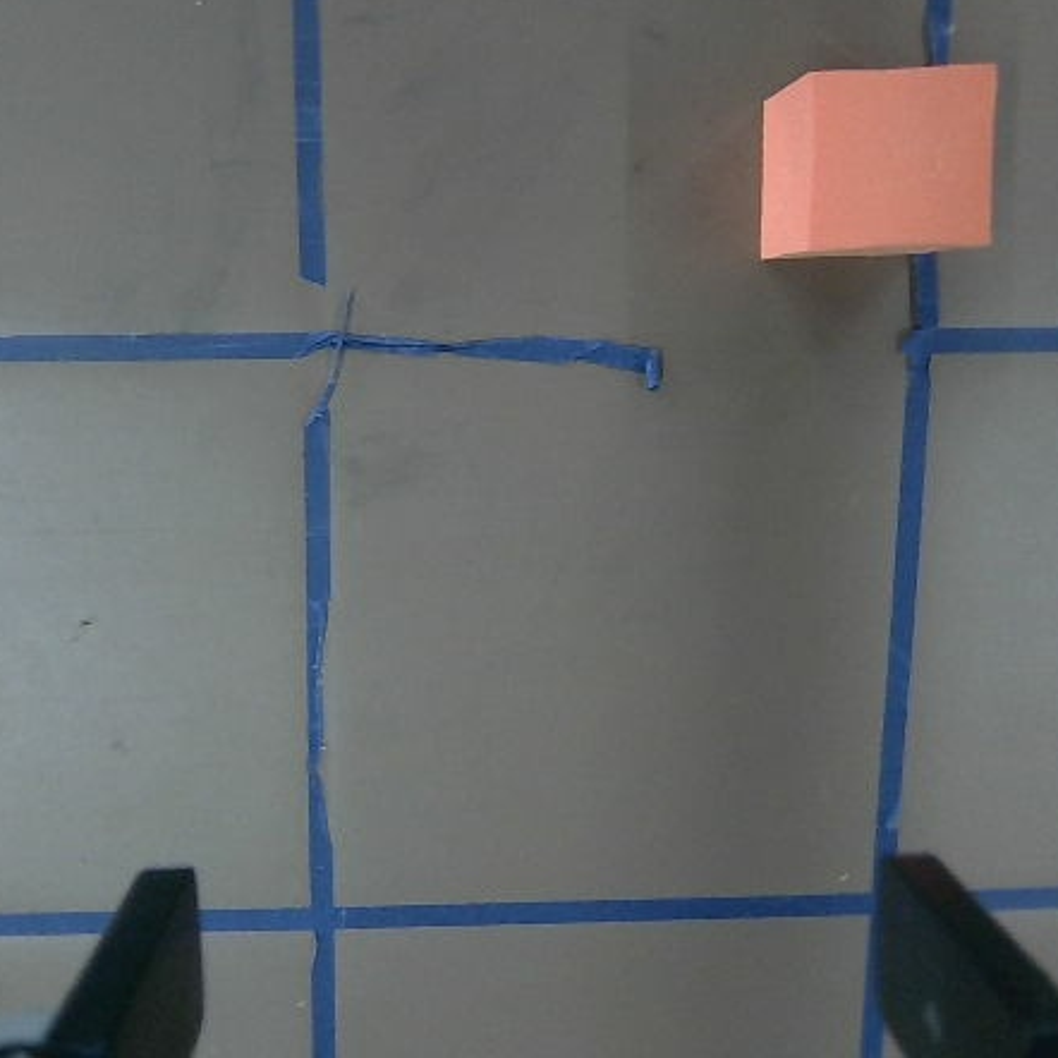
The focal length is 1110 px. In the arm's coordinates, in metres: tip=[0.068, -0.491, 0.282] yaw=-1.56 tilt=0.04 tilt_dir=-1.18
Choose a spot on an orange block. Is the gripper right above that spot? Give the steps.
Orange block: pixel (879, 161)
Going straight down, the gripper lands at: (456, 570)
Gap right in the picture: about 0.141 m
Gap up in the picture: about 0.143 m
Picture right, in the arm's axes = (cos(yaw), sin(yaw)) = (cos(-1.56), sin(-1.56)) = (0.011, -1.000)
Picture up, in the arm's axes = (-sin(yaw), cos(yaw)) = (1.000, 0.011)
Move = gap right * picture right + gap up * picture up = 0.141 * (0.011, -1.000) + 0.143 * (1.000, 0.011) = (0.145, -0.139) m
Goal = tip + move = (0.068, -0.491) + (0.145, -0.139) = (0.213, -0.630) m
Length of the move = sqrt(0.145^2 + (-0.139)^2) = 0.201 m
Lined up (within 0.02 m)? 0.201 >= 0.02, so no
